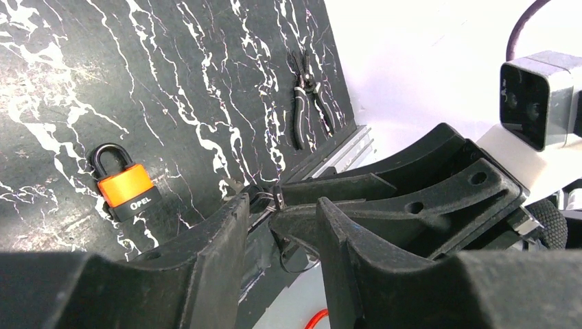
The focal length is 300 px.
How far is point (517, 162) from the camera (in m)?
0.16
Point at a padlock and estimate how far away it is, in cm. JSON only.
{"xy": [130, 192], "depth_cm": 27.8}
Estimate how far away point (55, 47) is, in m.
0.26
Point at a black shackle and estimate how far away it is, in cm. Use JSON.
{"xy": [114, 147], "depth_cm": 28.0}
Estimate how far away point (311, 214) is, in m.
0.17
